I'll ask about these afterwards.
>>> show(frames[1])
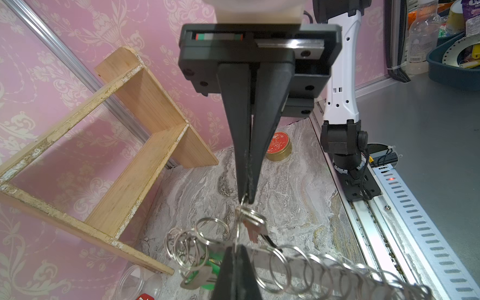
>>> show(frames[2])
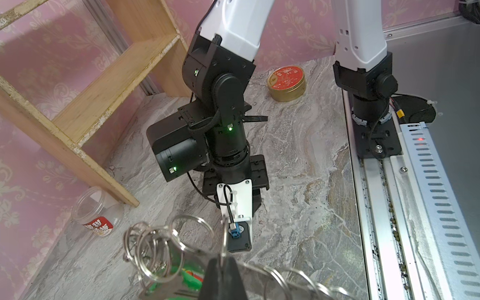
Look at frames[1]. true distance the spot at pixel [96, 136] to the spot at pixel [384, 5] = 1030 millimeters
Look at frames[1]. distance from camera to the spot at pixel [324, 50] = 117 millimeters
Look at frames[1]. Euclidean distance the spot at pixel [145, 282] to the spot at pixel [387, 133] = 752 millimeters
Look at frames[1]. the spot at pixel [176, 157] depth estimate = 819 millimeters
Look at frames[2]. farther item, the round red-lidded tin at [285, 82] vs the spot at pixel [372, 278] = The round red-lidded tin at [285, 82]
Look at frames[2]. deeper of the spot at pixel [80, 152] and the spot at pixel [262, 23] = The spot at pixel [80, 152]
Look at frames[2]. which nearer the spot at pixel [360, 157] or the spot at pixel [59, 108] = The spot at pixel [360, 157]
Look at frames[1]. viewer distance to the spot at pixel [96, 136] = 686 millimeters
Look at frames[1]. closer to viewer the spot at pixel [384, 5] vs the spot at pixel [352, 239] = The spot at pixel [352, 239]
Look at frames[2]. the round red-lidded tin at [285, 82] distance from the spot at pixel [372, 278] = 437 millimeters
